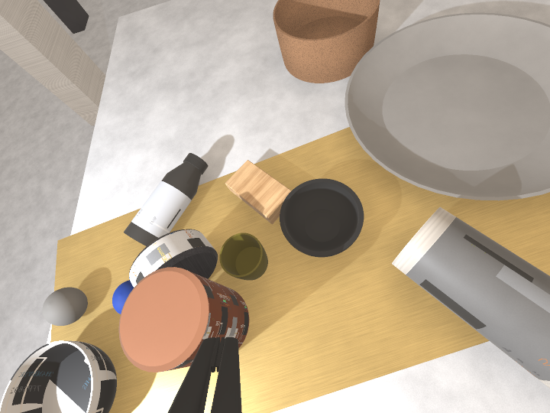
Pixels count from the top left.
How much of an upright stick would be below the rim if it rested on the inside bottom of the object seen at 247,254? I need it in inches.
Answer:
1.4 in
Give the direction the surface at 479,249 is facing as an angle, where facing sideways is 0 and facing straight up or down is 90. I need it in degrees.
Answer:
77°
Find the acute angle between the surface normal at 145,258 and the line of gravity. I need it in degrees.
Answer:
8°
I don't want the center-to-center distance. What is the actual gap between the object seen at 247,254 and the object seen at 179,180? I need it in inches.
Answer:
3.4 in
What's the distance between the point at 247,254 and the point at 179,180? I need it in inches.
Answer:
4.8 in
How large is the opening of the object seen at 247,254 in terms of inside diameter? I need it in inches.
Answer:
1.7 in
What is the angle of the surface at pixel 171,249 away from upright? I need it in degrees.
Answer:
66°
